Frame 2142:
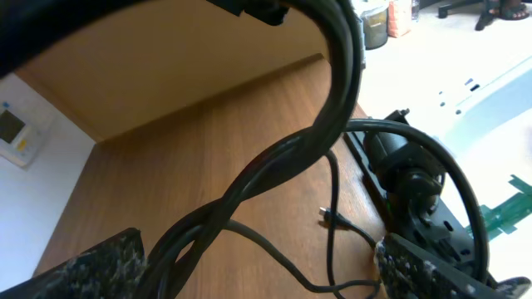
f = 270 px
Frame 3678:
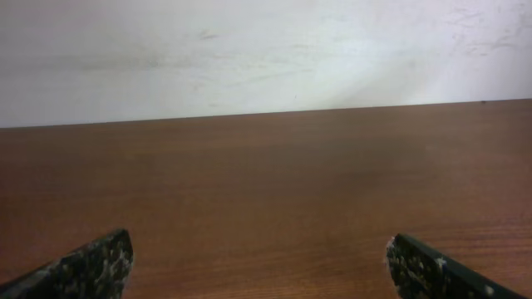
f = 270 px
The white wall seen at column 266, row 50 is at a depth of 22.3 inches.
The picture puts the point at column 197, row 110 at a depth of 24.3 inches.
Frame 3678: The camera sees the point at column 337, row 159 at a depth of 17.9 inches.
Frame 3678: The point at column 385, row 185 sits 15.5 inches from the camera.
